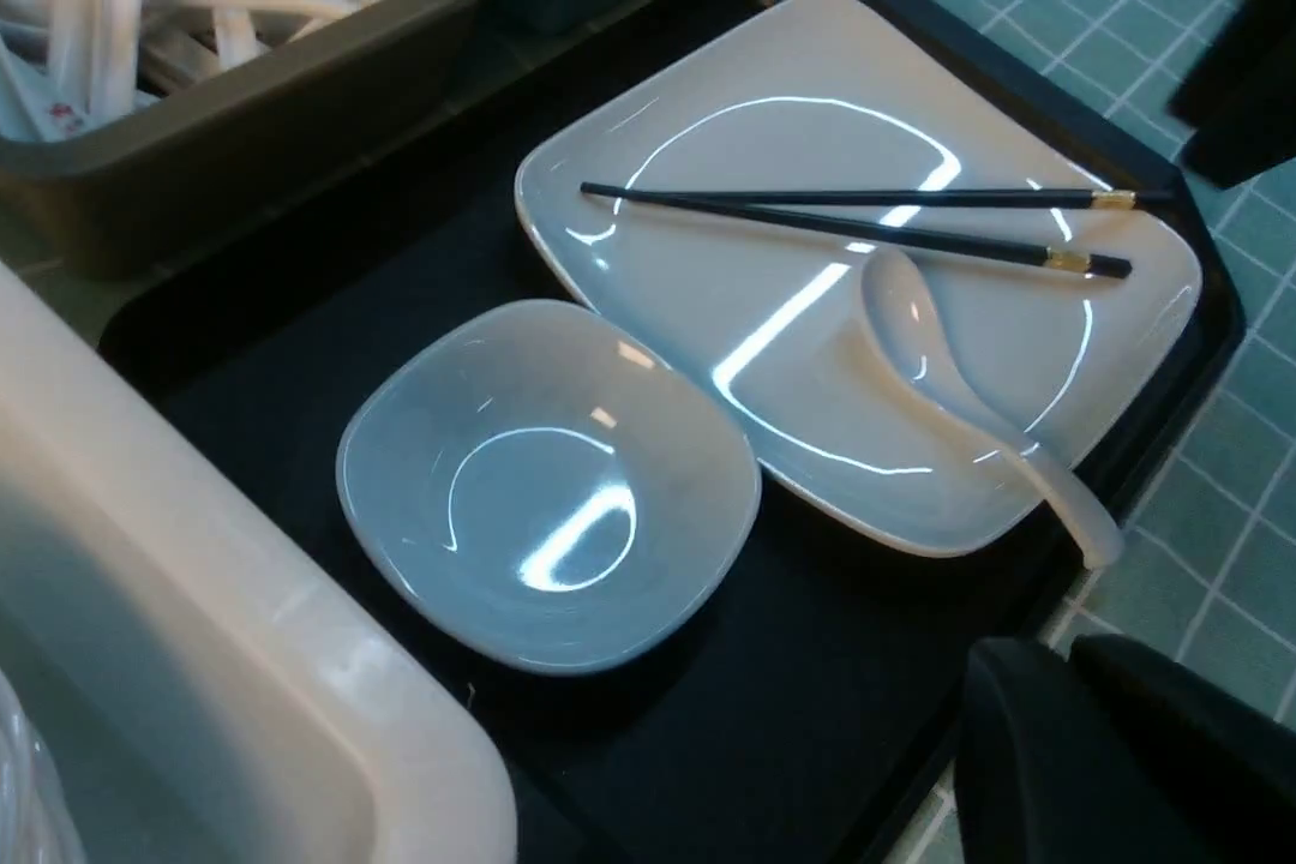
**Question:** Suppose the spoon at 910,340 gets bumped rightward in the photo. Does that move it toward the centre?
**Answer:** no

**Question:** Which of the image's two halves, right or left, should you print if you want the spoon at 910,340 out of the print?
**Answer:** left

